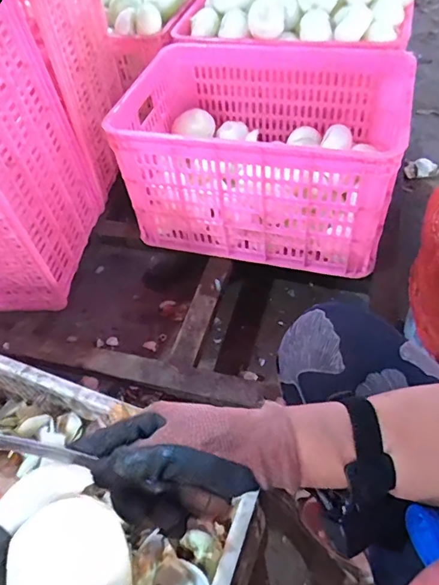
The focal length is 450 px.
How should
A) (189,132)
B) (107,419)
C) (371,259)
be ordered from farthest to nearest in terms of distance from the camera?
(189,132) → (371,259) → (107,419)

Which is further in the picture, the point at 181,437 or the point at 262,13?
the point at 262,13

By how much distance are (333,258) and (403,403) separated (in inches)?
22.97

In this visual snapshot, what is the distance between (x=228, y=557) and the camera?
0.485 m

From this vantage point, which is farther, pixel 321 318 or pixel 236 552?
pixel 236 552

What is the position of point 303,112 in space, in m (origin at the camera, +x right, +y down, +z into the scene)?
(0.194, -0.415, 1.042)

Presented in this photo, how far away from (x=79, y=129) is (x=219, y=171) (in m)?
0.328

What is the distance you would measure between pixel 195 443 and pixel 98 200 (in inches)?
32.88

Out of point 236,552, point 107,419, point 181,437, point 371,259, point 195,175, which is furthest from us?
point 371,259

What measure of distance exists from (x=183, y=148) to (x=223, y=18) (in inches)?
16.24

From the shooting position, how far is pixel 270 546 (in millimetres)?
735

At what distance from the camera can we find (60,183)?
87.1 centimetres

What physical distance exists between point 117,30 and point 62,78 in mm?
287

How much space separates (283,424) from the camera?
1.043ft

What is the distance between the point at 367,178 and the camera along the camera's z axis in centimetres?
72.5

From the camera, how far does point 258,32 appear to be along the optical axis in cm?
95.6

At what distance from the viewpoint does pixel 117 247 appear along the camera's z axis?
1143 millimetres

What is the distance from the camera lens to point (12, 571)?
0.829 feet

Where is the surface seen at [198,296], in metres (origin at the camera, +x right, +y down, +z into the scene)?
(-0.042, 0.008, 0.916)

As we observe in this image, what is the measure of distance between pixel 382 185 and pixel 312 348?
1.432ft

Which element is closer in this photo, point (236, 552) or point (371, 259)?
point (236, 552)

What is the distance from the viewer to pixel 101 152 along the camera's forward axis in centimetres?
101.0

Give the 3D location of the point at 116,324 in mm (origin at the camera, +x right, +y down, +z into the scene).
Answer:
(-241, 75, 1059)
